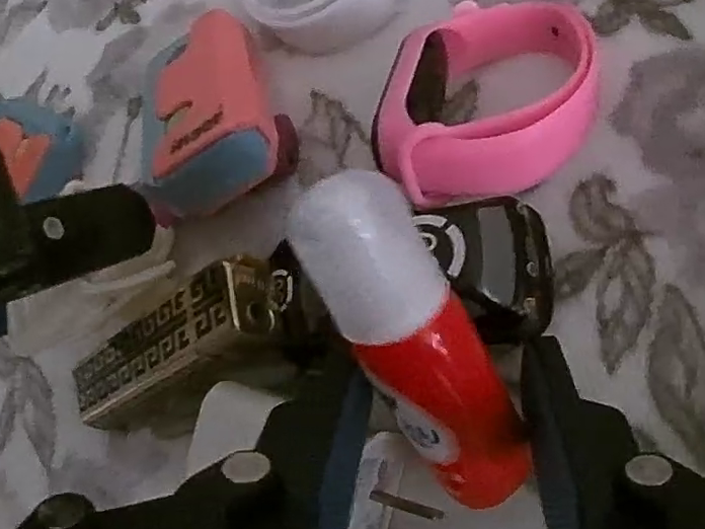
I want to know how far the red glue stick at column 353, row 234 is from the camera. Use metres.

0.088

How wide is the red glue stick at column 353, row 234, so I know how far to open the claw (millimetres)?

19

